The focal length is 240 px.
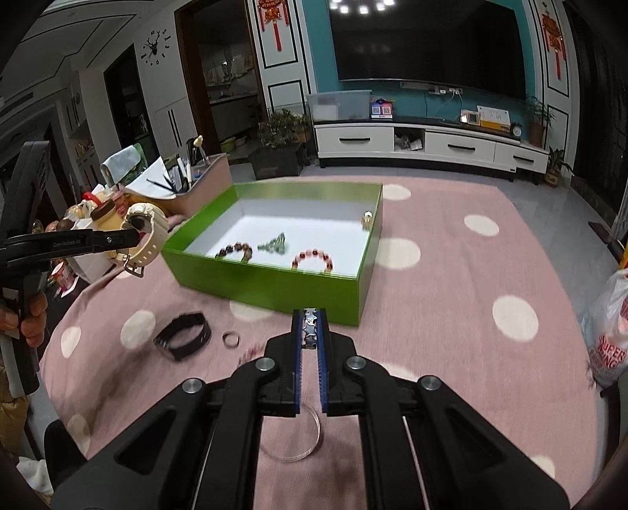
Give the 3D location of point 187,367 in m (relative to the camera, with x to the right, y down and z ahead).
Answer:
(-0.139, 0.126, 0.225)

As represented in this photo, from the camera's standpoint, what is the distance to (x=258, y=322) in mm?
268

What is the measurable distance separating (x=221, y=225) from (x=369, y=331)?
0.315 m

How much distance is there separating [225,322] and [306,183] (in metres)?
0.248

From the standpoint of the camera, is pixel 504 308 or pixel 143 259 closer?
pixel 143 259

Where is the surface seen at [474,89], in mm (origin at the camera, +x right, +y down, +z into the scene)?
(1335, -1346, 1266)

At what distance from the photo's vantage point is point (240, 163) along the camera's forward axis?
8.133 ft

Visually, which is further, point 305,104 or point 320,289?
point 305,104

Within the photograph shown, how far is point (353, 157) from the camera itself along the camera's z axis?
5.777 feet

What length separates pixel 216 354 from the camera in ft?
0.781

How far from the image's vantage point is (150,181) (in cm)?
43.6

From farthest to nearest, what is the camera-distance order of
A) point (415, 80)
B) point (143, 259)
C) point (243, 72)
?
point (243, 72), point (415, 80), point (143, 259)

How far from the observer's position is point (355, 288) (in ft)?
0.673

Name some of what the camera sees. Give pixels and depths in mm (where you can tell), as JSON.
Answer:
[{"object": "thin silver bangle", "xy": [293, 451]}, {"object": "dark ring", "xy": [230, 338]}, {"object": "green trinket", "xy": [275, 244], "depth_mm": 365}, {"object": "black watch", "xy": [183, 336], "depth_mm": 261}, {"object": "pink spotted table", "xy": [451, 326], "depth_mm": 221}]

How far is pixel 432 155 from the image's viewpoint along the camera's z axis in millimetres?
1559

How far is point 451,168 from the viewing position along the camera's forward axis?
1.582m

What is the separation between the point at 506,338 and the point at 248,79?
4402mm

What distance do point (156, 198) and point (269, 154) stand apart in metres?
1.436
